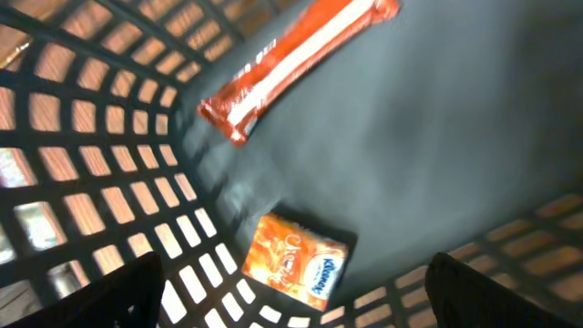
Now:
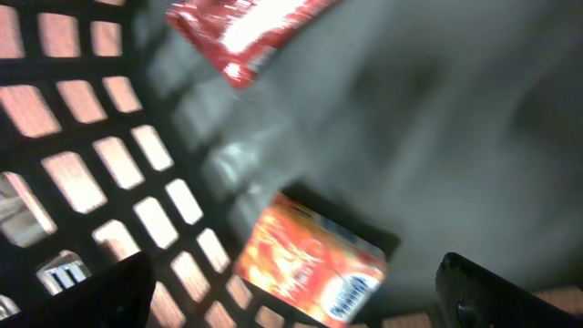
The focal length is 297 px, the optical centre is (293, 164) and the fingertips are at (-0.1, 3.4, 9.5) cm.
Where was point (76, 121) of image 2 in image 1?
[146, 168]
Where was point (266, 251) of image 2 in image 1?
[262, 249]
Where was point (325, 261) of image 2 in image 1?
[302, 248]
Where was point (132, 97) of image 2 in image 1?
[173, 157]
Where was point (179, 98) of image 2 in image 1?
[201, 158]
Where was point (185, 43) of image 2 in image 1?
[206, 124]
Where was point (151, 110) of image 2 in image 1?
[184, 166]
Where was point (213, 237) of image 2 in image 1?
[225, 249]
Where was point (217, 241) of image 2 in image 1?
[228, 253]
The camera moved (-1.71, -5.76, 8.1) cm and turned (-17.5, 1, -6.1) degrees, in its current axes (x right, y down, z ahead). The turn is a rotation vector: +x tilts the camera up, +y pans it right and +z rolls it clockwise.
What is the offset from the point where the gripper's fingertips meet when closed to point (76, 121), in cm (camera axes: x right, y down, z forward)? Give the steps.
In image 1: (146, 168)
Lens distortion: small
Corrected for the turn = (146, 168) rotated by (17.5, -1, 6.1) degrees = (137, 57)
Parallax in y = 57 − 121 = -64 px
Pixels from centre = 57 − 164 = -107 px
Depth = (focal length × move down − pixels from centre × move ahead) ÷ parallax = (297 × (-5.76) − (-107) × 8.1) ÷ (-64) = (-1710.72 − (-866.7)) ÷ (-64) = -844.02 ÷ (-64) = 13.2 cm
Right of the camera ≈ -9.8 cm
Down from the camera ≈ -1.9 cm
Offset = (right, down, depth) − fingertips = (-9.8, -1.9, 13.2) − (-0.1, 3.4, 9.5) = (-9.7, -5.3, 3.7) cm
Between the fingers? no
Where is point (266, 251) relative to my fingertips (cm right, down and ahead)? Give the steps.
In image 1: (262, 249)
Lens distortion: small
Corrected for the turn = (262, 249) rotated by (17.5, -1, 6.1) degrees = (254, 152)
Parallax in y = 152 − 251 = -99 px
Pixels from centre = 152 − 164 = -12 px
Depth = (focal length × move down − pixels from centre × move ahead) ÷ parallax = (297 × (-5.76) − (-12) × 8.1) ÷ (-99) = (-1710.72 − (-97.2)) ÷ (-99) = -1613.52 ÷ (-99) = 16.3 cm
Right of the camera = (x − centre x) × depth ÷ focal length = (266 − 293) × 16.3 ÷ 297 = -1.5 cm
Down from the camera = (y − centre y) × depth ÷ focal length = (251 − 164) × 16.3 ÷ 297 = 4.8 cm
Offset = (right, down, depth) − fingertips = (-1.5, 4.8, 16.3) − (-0.1, 3.4, 9.5) = (-1.4, 1.4, 6.8) cm
Between the fingers? no
